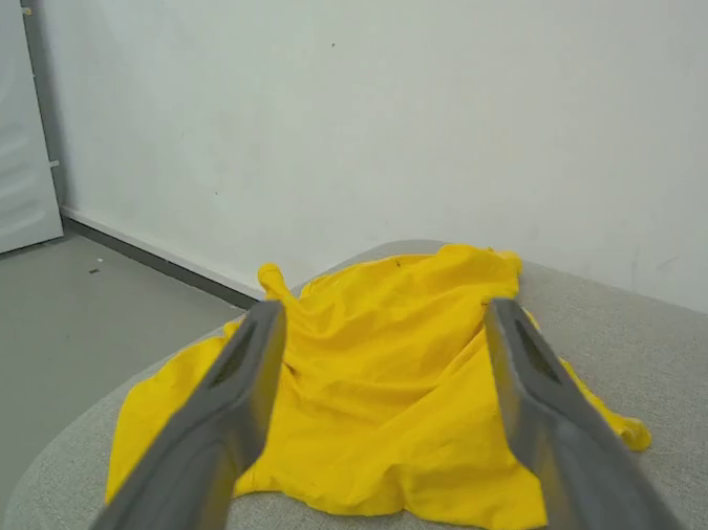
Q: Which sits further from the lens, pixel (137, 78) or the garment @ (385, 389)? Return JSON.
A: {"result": "pixel (137, 78)"}
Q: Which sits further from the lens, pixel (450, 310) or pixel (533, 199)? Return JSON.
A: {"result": "pixel (533, 199)"}
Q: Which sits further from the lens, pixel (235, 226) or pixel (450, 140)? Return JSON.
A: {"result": "pixel (235, 226)"}
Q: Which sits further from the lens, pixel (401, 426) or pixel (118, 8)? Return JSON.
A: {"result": "pixel (118, 8)"}
